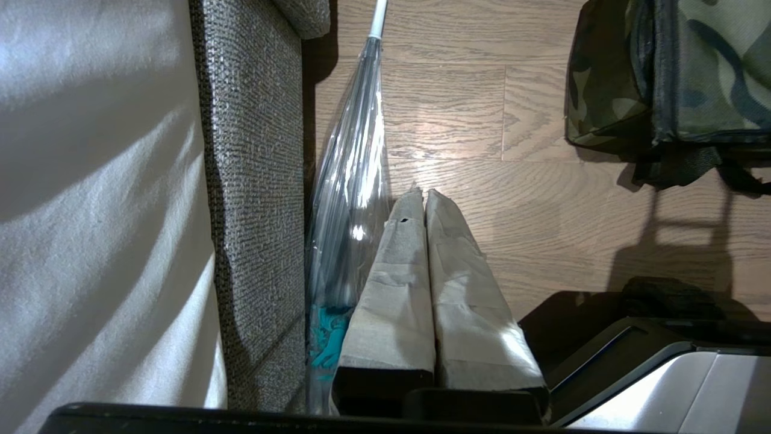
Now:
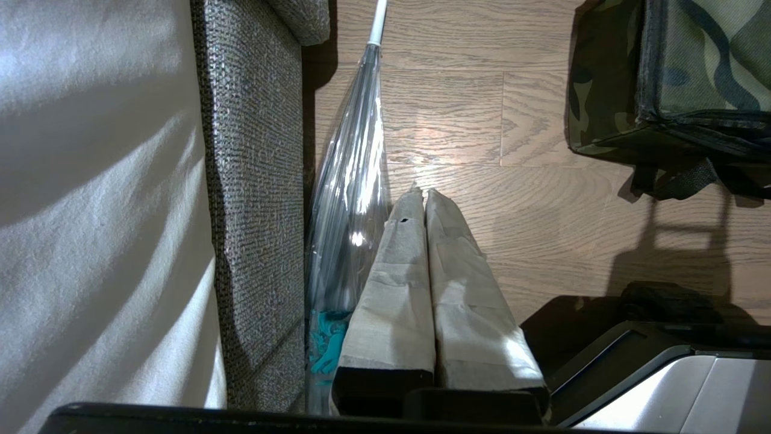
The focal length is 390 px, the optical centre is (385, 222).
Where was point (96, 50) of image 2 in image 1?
[92, 44]
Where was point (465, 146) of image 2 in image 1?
[467, 141]
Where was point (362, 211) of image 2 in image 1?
[363, 206]
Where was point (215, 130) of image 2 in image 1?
[215, 125]
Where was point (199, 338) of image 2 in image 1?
[198, 334]
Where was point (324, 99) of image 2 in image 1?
[325, 93]
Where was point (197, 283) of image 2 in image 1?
[197, 279]
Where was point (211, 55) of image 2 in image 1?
[209, 49]
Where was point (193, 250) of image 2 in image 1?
[192, 246]
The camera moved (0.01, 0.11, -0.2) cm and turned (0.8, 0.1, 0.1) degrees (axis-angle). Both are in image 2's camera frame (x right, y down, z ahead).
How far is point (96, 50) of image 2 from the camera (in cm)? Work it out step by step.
In image 1: (92, 44)
Lens distortion: small
With the camera's turn undone = (92, 44) rotated by (-0.8, -0.1, -0.1) degrees = (92, 51)
Parallax in x = 92 - 96 = -4 px, too small to triangulate
Depth ~ 14.9 cm
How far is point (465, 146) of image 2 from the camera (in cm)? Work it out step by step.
In image 1: (467, 141)
Lens distortion: small
With the camera's turn undone = (467, 141) rotated by (-0.8, -0.1, -0.1) degrees = (466, 147)
Parallax in x = 466 - 465 = 1 px, too small to triangulate
Depth ~ 56.2 cm
